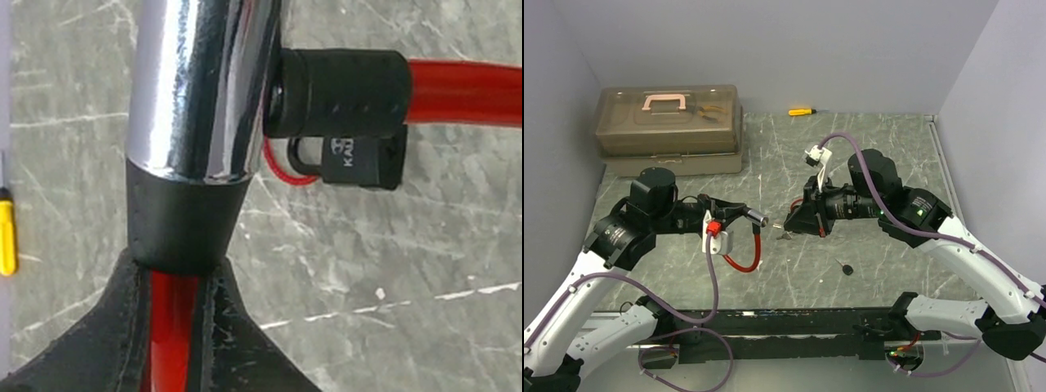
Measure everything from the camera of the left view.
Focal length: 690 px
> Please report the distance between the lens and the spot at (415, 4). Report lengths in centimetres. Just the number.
46.3
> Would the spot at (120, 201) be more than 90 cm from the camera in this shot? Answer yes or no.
No
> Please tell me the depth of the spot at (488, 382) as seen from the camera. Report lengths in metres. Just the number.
0.398
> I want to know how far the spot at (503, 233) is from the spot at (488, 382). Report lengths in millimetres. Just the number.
85
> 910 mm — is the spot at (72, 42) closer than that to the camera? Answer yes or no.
Yes
